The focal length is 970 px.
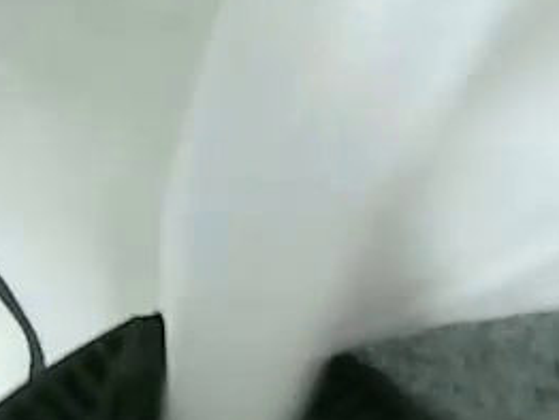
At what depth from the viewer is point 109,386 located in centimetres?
11.7

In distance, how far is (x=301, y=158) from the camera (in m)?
0.139

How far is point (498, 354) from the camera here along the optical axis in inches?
6.66

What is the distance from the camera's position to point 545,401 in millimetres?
174

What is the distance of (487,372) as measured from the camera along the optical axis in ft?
0.561
